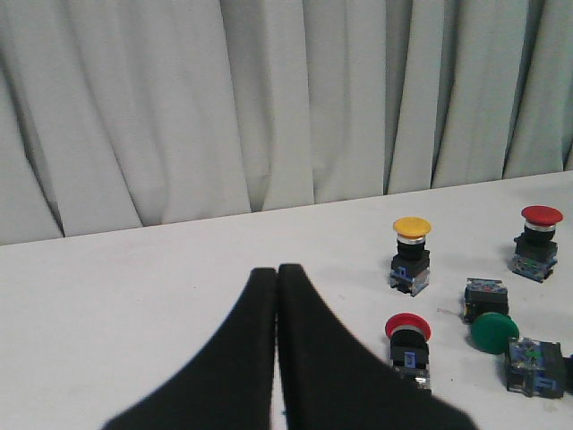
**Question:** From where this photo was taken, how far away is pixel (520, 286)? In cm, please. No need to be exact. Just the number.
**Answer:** 48

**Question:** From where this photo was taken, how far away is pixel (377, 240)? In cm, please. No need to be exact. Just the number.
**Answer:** 58

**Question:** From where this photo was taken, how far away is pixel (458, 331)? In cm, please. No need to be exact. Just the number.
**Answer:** 41

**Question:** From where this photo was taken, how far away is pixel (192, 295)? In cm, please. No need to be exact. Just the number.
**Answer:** 49

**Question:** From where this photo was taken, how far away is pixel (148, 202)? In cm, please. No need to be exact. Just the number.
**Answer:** 65

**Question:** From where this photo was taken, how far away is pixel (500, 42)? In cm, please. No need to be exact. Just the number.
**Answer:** 63

